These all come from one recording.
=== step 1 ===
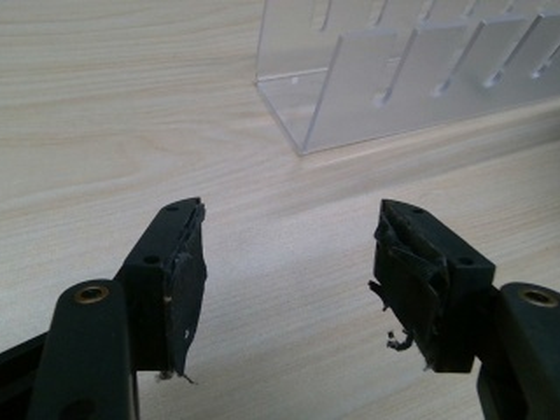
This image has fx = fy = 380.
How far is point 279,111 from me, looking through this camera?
Roughly 22.0 cm from the viewpoint.

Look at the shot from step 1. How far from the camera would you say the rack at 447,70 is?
Depth: 18.8 cm.

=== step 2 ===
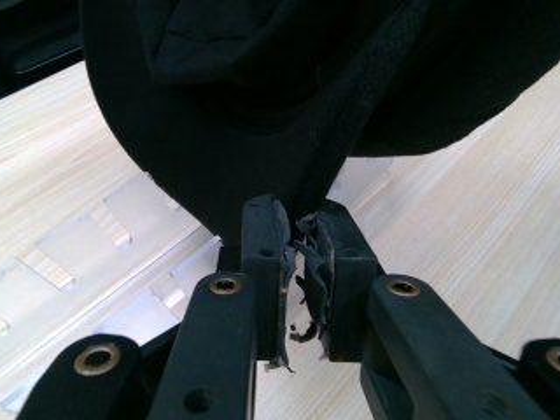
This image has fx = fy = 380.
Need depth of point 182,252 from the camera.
The depth is 24.7 cm.

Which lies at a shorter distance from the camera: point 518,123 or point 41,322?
That's point 41,322.

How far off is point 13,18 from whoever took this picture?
Roughly 95.6 cm from the viewpoint.

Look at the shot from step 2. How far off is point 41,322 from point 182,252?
Just about 8.9 cm.

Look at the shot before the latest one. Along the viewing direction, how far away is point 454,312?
Depth: 7.7 cm.

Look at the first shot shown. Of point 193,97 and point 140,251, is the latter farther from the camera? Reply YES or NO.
NO

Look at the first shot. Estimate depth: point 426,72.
Close to 18.1 cm.

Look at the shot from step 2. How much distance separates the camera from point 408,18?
Somewhere near 8.7 cm.

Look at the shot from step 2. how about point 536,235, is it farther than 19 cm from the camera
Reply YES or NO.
YES

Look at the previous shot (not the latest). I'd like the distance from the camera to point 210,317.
Estimated at 14.6 cm.

